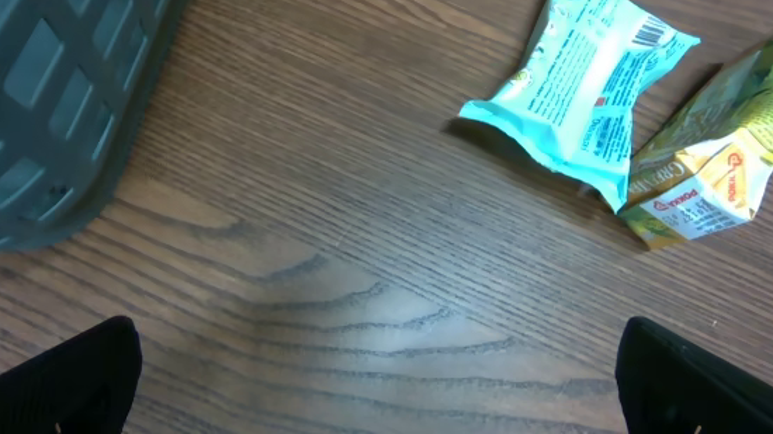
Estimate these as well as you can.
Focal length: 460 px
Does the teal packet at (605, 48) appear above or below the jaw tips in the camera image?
Above
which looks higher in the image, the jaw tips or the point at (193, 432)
The jaw tips
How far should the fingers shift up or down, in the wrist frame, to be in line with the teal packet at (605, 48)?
Up by 0.032 m
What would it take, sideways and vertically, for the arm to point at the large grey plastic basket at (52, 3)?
Left by 0.085 m and up by 0.062 m
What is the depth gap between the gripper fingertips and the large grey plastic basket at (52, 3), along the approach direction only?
0.059 m
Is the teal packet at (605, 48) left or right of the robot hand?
Right
